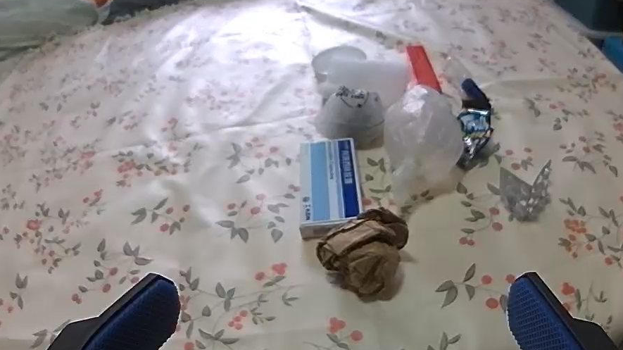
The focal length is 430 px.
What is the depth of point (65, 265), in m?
0.434
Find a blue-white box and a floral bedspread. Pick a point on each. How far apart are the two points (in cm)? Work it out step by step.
Blue-white box: at (329, 168), depth: about 48.8 cm
Floral bedspread: at (138, 146), depth: about 59.1 cm
Offset across the image: about 28.3 cm
Depth offset = 59.1 - 48.8 = 10.3 cm
Straight-line distance = sqrt(offset across the image^2 + depth offset^2) = sqrt(28.3^2 + 10.3^2) = 30.1 cm
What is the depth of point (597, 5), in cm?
132.8
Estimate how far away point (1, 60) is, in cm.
97.4
